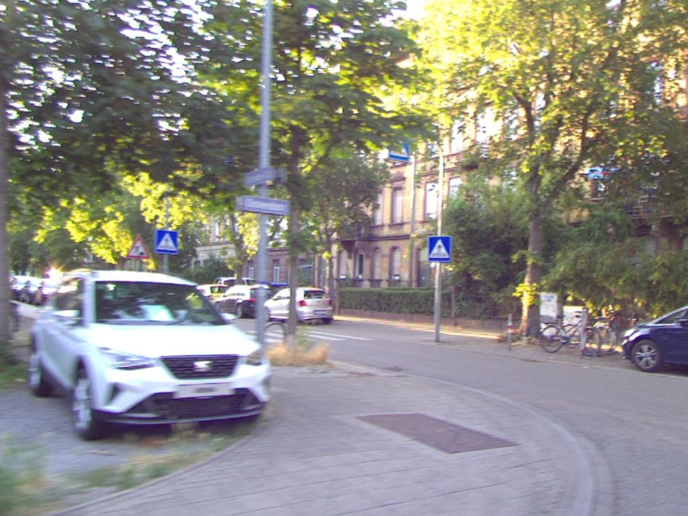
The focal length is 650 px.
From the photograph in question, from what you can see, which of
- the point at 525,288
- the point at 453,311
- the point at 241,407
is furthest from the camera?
the point at 453,311

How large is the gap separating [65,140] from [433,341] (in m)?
11.0

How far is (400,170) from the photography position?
1602 inches

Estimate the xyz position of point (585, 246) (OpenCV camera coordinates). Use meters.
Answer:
(8.14, -0.39, 21.39)

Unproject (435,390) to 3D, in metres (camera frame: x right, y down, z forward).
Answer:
(1.35, 1.88, 9.40)

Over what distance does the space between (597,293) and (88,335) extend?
17.5 metres

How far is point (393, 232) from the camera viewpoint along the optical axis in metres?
41.0

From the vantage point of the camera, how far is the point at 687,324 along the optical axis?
41.1ft

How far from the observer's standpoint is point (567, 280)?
69.9 ft

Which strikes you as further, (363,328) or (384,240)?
(384,240)

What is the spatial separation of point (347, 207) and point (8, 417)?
2281 cm

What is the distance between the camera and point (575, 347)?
638 inches

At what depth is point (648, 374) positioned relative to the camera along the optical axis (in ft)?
38.8

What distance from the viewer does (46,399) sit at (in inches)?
302

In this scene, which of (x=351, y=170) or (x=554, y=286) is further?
(x=351, y=170)

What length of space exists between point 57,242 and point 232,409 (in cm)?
7141

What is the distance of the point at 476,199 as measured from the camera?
25279 millimetres

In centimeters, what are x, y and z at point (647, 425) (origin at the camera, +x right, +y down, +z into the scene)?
(356, 188, 728)

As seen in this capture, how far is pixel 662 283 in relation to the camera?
18.3 meters

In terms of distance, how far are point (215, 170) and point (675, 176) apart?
1285 cm

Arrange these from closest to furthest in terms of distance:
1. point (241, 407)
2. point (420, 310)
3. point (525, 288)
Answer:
point (241, 407) → point (525, 288) → point (420, 310)

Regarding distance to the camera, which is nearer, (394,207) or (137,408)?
(137,408)

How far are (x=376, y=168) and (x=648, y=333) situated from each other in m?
17.7
